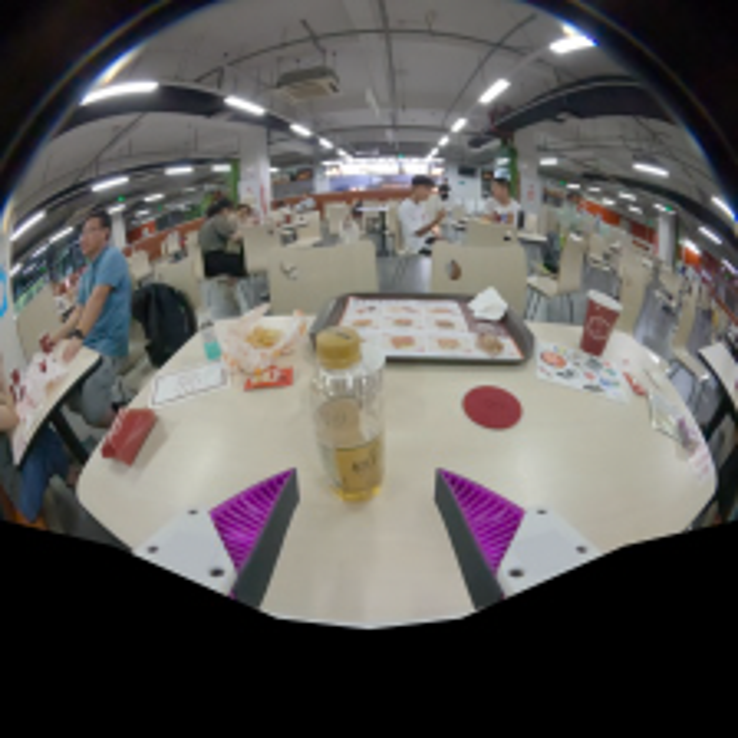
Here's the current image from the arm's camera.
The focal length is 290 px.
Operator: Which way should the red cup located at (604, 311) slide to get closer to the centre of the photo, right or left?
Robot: left
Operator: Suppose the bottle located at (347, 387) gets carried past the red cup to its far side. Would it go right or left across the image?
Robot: right
